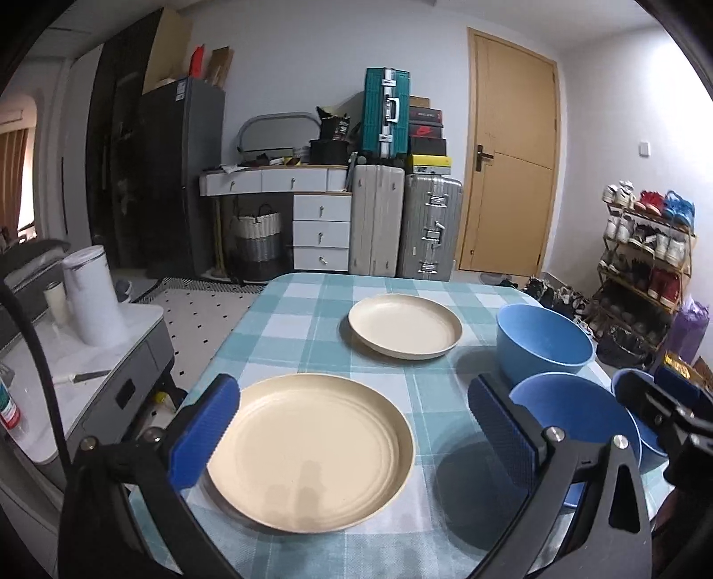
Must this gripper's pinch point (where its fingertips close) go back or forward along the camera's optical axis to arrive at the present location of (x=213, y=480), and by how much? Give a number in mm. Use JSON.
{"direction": "forward", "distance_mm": 41}

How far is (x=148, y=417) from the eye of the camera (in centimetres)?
67.3

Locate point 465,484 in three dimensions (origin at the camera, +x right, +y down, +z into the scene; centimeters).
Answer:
(11.3, 19.1, 21.1)

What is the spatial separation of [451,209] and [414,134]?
1.783 ft

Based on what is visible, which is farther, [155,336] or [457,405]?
[155,336]

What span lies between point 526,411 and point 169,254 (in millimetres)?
2149

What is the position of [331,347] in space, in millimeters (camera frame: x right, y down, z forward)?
(-35, 81, 426)

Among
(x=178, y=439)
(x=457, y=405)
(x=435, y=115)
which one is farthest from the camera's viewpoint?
(x=435, y=115)

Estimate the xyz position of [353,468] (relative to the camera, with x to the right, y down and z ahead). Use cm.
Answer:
(0.0, 16.6, 22.6)

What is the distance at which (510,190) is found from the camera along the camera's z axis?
190.4 centimetres

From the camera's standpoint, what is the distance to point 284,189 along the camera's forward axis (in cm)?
151.0

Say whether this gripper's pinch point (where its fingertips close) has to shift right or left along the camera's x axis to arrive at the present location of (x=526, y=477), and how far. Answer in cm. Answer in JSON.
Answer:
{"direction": "right", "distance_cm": 5.1}

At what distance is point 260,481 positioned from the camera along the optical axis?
0.657 ft

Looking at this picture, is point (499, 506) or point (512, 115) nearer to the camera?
point (499, 506)

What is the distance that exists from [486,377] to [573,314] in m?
1.948

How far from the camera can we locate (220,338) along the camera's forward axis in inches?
45.15

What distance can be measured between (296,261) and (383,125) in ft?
3.311

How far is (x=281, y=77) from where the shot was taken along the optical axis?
156.1 centimetres

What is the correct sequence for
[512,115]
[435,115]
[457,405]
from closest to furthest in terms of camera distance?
[457,405], [435,115], [512,115]

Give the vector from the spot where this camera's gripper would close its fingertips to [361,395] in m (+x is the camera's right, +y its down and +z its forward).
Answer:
(0.009, 0.081, 0.172)

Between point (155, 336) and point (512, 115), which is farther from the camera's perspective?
point (512, 115)

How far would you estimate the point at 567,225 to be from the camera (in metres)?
1.836

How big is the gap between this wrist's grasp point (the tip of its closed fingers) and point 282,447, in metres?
0.177

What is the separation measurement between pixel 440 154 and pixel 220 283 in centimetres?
167.1

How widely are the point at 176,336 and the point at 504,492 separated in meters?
1.363

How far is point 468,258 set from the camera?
2.177 m

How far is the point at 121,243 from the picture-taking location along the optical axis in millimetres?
1675
